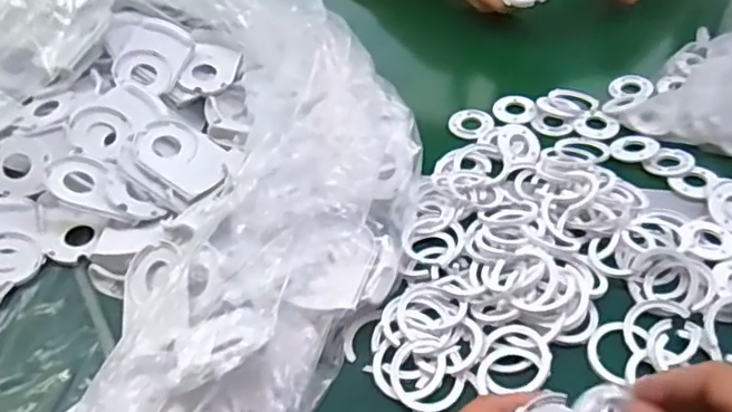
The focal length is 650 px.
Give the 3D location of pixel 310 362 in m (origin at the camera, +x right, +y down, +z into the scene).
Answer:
(-0.035, 0.104, 0.447)

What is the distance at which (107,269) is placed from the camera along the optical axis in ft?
1.821

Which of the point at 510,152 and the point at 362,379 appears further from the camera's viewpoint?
the point at 510,152

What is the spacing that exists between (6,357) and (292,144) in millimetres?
264

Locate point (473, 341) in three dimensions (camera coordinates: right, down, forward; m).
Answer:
(0.079, 0.097, 0.468)

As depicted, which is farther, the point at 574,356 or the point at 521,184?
the point at 521,184

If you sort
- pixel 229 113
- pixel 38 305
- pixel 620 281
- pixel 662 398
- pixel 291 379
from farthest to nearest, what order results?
pixel 229 113 → pixel 38 305 → pixel 620 281 → pixel 291 379 → pixel 662 398

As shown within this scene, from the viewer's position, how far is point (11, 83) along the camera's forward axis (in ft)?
2.208

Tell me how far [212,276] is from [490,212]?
227 millimetres

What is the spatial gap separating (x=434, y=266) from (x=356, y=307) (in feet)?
0.249

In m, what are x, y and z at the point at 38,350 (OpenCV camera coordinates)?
(-0.243, 0.107, 0.527)

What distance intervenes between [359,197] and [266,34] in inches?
9.39

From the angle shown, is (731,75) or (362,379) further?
(731,75)

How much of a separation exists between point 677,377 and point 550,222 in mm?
205

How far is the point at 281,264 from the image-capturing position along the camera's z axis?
1.599 feet

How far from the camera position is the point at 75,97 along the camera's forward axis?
0.656 m

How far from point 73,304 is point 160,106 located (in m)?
0.193

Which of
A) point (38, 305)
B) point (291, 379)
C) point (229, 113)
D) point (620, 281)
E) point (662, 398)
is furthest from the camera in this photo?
point (229, 113)

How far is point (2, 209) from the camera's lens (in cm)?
59.8

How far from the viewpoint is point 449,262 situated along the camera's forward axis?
0.514 meters

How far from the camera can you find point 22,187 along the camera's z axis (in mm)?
611

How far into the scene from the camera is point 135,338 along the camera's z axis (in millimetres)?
465

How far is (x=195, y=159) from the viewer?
1.949 feet
